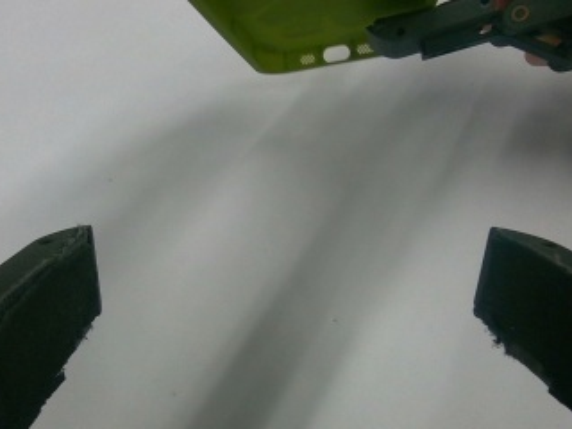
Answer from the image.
Say how much deeper pixel (429, 208) sits than the green case at (294, 29).
(A) 1.0 in (B) 2.1 in
(B)
Say how much deeper pixel (426, 197) sits than pixel (272, 272).
(A) 1.9 in (B) 1.3 in (C) 2.7 in (D) 0.9 in
(B)
Say how much deeper pixel (47, 111) sits than pixel (297, 392).
(A) 1.8 in (B) 3.5 in (C) 2.5 in (D) 5.0 in
(A)
What is the depth value of pixel (324, 117)?
(A) 9.0 in (B) 20.3 in (C) 13.5 in
(A)
Estimate depth: pixel (474, 145).
(A) 16.4 in (B) 9.3 in (C) 5.3 in (D) 3.0 in
(B)
Judging from the image, how far is the green case at (294, 29) from pixel (429, 208)?
(A) 4.5 in (B) 2.0 in
(A)
